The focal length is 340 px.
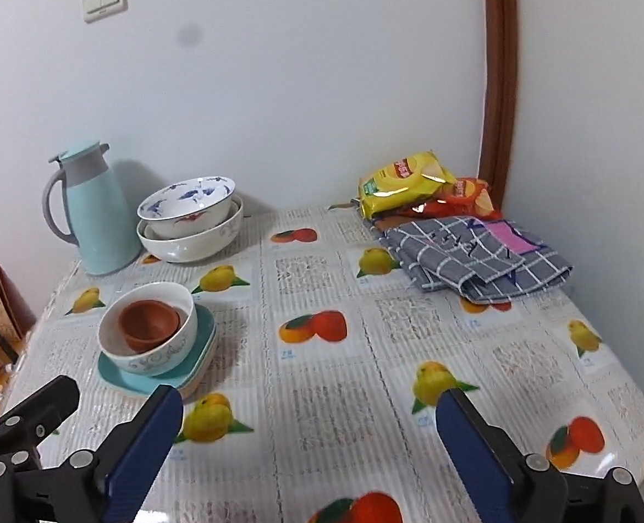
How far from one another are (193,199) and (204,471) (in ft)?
1.67

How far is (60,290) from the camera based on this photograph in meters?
0.51

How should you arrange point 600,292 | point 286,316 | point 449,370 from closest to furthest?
point 449,370 < point 286,316 < point 600,292

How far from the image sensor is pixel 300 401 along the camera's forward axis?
12.98 inches

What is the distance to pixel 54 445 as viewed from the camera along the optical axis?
0.26m

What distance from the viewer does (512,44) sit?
0.55m

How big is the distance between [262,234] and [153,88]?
36.4 centimetres

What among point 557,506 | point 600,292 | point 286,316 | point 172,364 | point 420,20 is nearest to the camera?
point 557,506

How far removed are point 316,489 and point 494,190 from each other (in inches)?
30.45

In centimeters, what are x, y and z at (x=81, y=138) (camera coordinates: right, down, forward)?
(-47.8, -26.5, 52.8)

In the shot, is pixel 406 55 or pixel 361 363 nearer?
pixel 361 363

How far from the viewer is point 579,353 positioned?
34.0 cm

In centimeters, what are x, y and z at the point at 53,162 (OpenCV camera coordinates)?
(-55.9, -22.9, 52.9)

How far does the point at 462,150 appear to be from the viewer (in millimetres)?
737

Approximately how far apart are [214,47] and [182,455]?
2.104 feet

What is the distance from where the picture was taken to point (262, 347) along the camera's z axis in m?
0.39

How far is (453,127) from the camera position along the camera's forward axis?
702mm

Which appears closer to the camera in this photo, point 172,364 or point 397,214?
point 172,364

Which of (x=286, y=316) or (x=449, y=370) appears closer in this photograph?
(x=449, y=370)

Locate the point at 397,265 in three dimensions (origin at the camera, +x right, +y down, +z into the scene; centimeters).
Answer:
(11.8, 0.6, 52.4)

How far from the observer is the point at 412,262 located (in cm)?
48.3

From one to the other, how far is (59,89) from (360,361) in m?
0.74

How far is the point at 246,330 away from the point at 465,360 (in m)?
0.27
